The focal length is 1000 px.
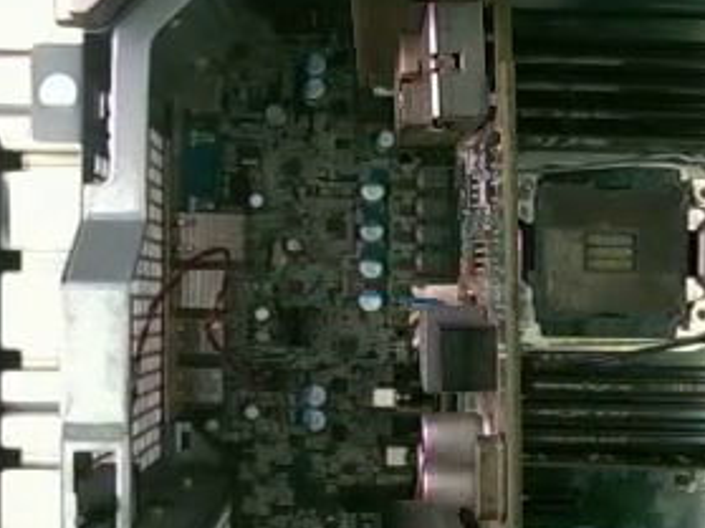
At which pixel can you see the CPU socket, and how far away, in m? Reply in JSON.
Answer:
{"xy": [615, 241], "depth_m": 0.377}

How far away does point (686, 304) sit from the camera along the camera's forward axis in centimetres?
37.5

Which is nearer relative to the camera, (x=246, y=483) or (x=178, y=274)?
(x=178, y=274)

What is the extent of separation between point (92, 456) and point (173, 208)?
0.465 feet

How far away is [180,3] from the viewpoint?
0.251m

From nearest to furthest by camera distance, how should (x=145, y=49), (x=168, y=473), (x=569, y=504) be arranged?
(x=145, y=49), (x=168, y=473), (x=569, y=504)

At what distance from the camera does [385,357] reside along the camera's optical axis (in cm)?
37.8

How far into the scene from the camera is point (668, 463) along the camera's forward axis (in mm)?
369

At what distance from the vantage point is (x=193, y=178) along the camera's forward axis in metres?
0.376

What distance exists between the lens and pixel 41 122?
0.251 m

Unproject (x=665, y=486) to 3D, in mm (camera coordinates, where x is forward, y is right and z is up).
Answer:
(374, 121, -86)

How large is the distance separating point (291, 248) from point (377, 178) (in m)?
0.043

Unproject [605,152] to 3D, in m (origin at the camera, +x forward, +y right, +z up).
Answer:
(0.379, 0.096, 0.042)

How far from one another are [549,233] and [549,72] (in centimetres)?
6.1

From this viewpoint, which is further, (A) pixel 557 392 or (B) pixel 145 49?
(A) pixel 557 392

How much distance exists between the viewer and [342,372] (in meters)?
0.379

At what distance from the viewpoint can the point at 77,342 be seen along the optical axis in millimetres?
232

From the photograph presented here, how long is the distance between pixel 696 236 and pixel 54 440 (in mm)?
264

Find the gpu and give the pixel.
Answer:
(453, 347)
